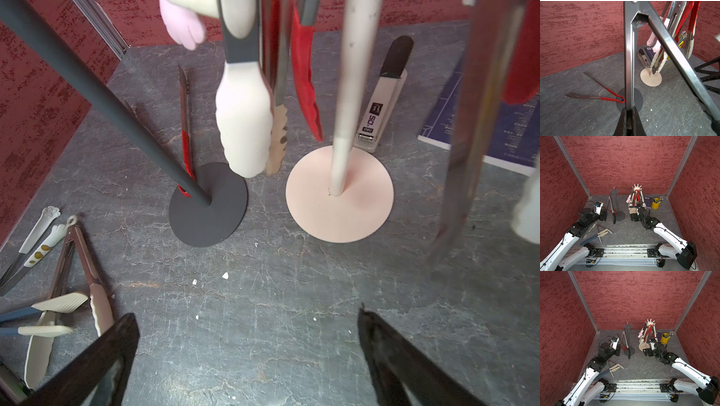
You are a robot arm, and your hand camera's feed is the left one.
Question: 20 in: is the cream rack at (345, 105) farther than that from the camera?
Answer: no

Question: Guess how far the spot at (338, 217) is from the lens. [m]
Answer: 0.318 m

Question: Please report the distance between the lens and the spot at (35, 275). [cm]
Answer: 38.5 cm

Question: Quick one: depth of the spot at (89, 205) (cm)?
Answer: 42.3 cm

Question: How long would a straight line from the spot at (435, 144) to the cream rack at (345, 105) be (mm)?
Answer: 224 mm

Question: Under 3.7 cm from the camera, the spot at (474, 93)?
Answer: no

